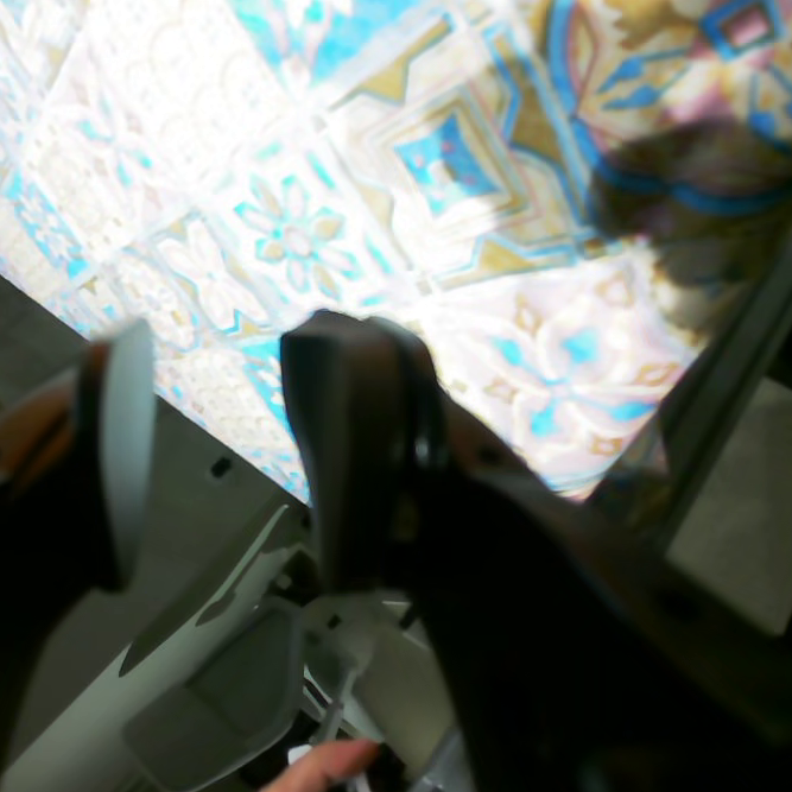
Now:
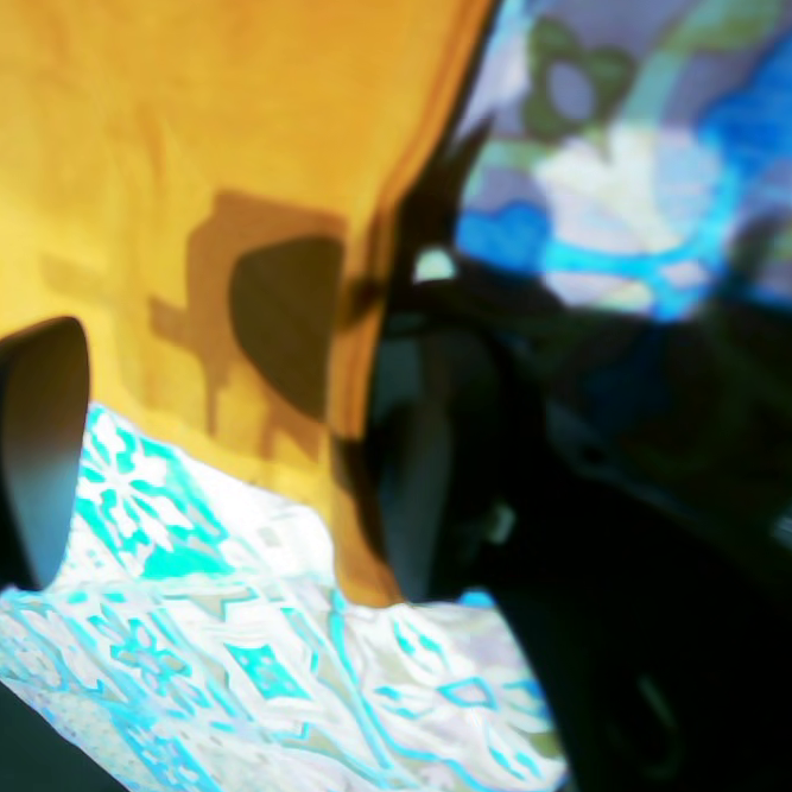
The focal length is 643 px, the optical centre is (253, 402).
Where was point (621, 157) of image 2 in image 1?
out of view
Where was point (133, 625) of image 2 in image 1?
[285, 190]
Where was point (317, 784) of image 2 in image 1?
[475, 337]
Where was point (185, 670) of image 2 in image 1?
[339, 232]
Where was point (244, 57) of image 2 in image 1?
out of view
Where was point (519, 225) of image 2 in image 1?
out of view
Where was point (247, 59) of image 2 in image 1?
out of view
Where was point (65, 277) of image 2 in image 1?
out of view
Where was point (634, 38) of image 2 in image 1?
out of view
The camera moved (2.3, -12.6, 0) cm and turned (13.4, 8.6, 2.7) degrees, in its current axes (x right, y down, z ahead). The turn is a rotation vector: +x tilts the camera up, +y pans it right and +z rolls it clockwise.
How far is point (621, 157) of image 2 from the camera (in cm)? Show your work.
Match in image 1: out of view, so can't triangulate
Depth by eye ≈ 8.6 cm
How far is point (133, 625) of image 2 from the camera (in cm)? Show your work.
Match in image 1: (285, 190)
Lens distortion: small
With the camera's turn undone = (285, 190) rotated by (-13.4, -8.6, -2.7) degrees = (182, 348)
Disparity in y = 348 - 625 = -277 px
Pixels from centre = 348 - 402 = -54 px
Depth = (focal length · move down - pixels from centre · move ahead) / disparity = (643 · (-12.6) - (-54) · 0) / (-277) = (-8101.8 - 0) / (-277) = -8101.8 / (-277) = 29.2 cm
